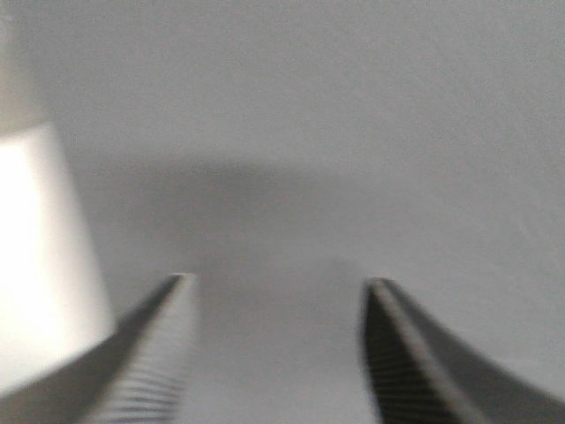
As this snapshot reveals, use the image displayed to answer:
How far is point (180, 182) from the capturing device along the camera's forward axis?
17.3 cm

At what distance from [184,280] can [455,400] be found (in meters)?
0.072

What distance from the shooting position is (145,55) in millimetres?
158

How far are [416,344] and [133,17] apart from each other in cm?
14.0

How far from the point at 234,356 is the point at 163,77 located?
128mm

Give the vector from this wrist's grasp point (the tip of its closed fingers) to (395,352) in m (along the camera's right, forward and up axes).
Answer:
(0.024, -0.026, -0.003)

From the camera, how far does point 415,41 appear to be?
0.143 m

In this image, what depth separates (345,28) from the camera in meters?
0.145

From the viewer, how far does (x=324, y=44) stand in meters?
0.148

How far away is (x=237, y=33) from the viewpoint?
15.1 cm

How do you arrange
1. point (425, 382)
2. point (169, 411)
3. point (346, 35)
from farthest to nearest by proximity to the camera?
1. point (346, 35)
2. point (169, 411)
3. point (425, 382)

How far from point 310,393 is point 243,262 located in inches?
2.87

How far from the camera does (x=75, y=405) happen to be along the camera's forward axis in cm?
6.1

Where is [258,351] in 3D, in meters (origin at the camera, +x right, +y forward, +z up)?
(-0.011, 0.199, -0.069)

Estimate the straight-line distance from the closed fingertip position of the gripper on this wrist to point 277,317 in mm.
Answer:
72

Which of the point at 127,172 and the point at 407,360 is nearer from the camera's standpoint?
the point at 407,360

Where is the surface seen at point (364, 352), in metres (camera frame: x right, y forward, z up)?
(0.022, 0.118, -0.041)

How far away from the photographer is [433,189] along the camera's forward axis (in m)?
0.158

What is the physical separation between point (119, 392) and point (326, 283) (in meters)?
0.118

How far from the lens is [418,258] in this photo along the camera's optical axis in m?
0.166

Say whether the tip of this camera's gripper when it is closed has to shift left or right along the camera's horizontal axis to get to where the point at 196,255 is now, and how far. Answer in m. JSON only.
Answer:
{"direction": "left", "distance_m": 0.036}

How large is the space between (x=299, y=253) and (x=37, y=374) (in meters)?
0.139

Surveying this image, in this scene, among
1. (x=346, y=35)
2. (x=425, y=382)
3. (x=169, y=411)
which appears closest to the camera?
(x=425, y=382)

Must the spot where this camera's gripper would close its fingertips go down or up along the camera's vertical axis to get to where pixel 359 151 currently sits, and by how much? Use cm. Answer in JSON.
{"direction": "up", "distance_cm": 4.7}

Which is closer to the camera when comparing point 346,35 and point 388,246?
point 346,35

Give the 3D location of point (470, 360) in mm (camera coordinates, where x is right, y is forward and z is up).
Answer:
(34, 78, -29)
